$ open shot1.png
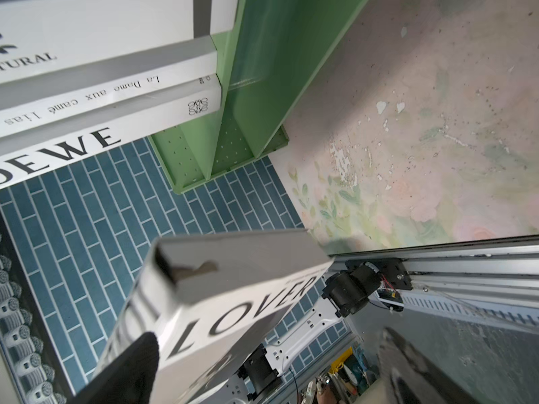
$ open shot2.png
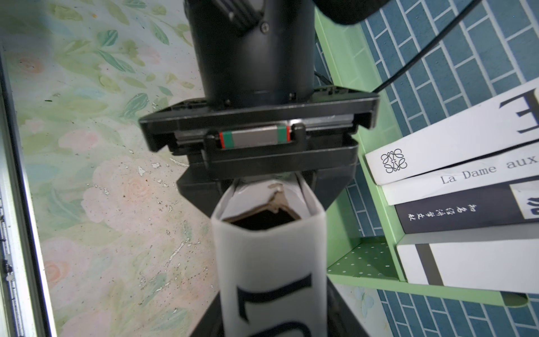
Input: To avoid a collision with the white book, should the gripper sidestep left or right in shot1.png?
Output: Right
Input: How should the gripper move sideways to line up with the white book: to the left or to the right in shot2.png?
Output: Right
